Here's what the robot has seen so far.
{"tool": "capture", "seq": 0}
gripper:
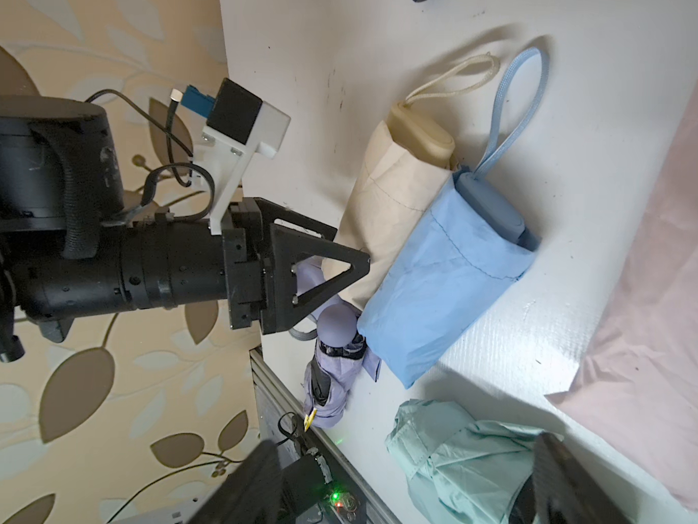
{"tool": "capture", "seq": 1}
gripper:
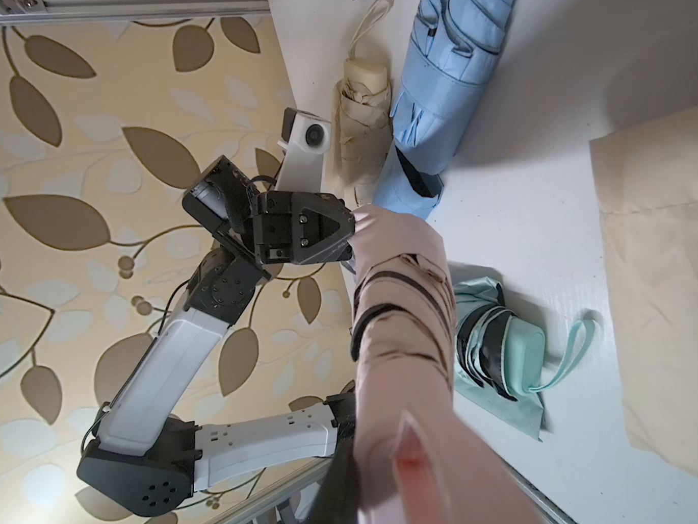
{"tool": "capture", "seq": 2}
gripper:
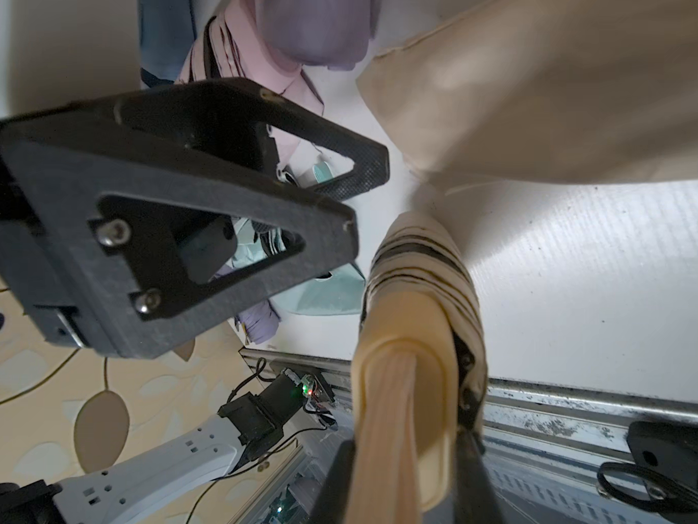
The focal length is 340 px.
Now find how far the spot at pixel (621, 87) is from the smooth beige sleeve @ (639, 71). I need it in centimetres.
0.7 cm
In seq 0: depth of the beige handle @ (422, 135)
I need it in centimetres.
22.2 cm
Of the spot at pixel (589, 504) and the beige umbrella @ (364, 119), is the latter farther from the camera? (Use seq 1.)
Yes
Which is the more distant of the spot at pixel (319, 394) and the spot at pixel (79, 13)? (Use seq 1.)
The spot at pixel (319, 394)
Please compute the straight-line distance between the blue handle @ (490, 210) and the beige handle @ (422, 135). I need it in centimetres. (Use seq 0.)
6.8 cm
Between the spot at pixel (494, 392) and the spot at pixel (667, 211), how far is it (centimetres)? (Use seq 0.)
16.6 cm
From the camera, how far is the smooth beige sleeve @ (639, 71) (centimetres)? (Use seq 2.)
10.9 cm
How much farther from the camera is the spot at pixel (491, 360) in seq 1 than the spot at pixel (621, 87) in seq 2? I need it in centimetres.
14.8 cm
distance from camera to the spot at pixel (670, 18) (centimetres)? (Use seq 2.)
9.9 cm
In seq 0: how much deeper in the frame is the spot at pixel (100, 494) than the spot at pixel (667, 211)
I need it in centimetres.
57.4 cm
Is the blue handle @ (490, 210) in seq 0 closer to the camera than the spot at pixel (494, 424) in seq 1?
Yes
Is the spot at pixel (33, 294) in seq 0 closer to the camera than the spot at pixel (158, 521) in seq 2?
Yes
